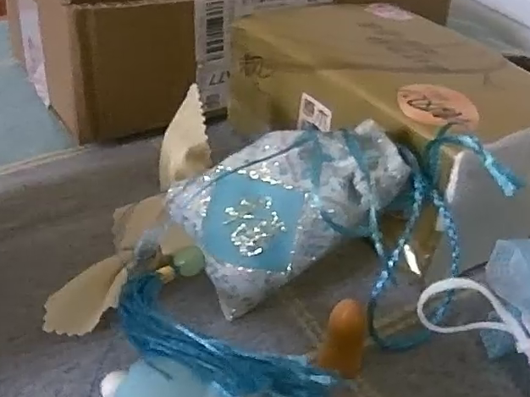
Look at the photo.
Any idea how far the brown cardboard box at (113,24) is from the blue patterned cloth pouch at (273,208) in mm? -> 116
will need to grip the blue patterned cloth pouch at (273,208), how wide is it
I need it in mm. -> 41
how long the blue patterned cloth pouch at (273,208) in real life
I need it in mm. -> 68
